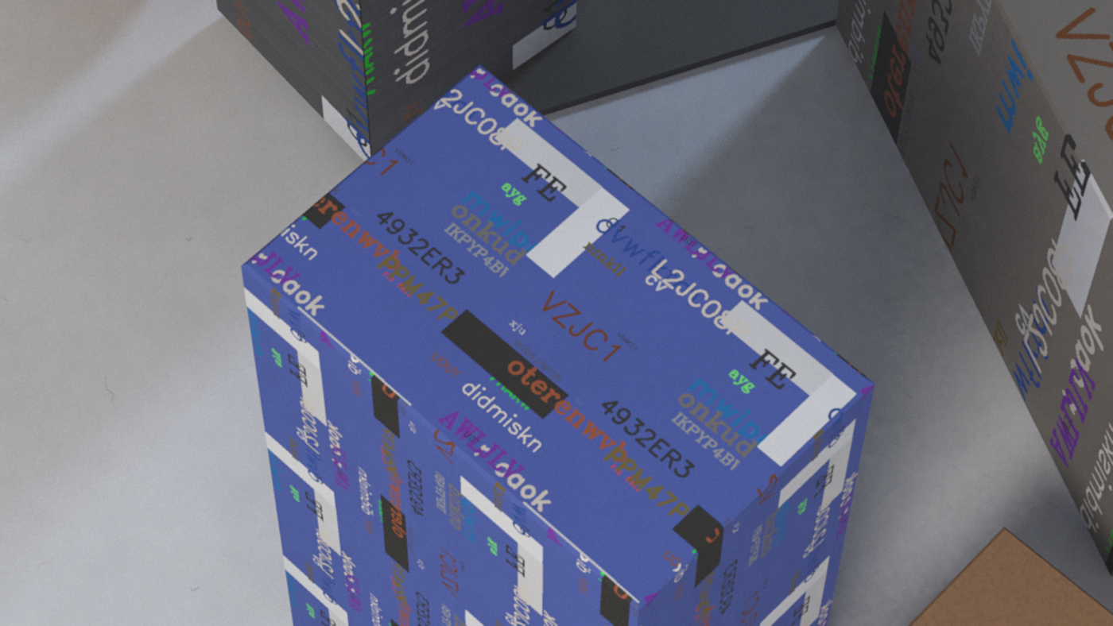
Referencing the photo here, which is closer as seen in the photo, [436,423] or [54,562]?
[436,423]

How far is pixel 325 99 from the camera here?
2.713 ft

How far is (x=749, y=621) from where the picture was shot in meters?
0.642

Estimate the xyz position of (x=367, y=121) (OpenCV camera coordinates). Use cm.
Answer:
(-4.7, -4.8, 81.1)

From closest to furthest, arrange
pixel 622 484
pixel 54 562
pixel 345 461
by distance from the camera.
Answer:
1. pixel 622 484
2. pixel 345 461
3. pixel 54 562

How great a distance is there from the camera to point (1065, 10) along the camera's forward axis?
73.2 cm

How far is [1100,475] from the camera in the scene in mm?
762

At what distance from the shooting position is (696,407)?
1.959 feet

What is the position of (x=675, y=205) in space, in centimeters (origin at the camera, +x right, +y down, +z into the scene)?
(3.0, -2.8, 82.9)

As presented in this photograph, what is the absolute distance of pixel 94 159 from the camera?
0.835 metres

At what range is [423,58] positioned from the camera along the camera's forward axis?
0.808 metres

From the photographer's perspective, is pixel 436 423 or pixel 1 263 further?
pixel 1 263

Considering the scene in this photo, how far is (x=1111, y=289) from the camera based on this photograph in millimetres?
718

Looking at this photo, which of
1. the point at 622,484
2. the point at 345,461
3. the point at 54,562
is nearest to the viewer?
the point at 622,484

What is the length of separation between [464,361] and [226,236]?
9.19 inches

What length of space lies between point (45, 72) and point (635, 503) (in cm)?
31.5

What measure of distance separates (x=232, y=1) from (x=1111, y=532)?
0.866 ft

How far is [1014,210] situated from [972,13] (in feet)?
0.160

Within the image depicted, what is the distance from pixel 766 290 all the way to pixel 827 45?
0.253 feet

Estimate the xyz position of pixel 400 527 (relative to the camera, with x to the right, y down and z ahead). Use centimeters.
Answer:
(-3.1, 4.3, 64.6)

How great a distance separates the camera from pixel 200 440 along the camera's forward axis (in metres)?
0.794

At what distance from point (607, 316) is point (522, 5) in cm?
23.2
